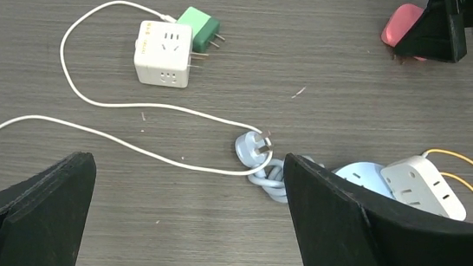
**Question:** To slide the white rectangular plug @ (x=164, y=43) toward the pale blue round socket hub, which way do I push it, right or left, from the camera's view?
Options: left | right
**Answer:** right

**Question:** If the arm must approach the white rectangular plug from the side without crossing over the pale blue round socket hub in the image, should it come from the right or left?
Options: right | left
**Answer:** left

**Question:** Scrolling through this picture from its lower end, which of the pale blue round socket hub or the white rectangular plug do you come across first?
Options: the pale blue round socket hub | the white rectangular plug
**Answer:** the pale blue round socket hub

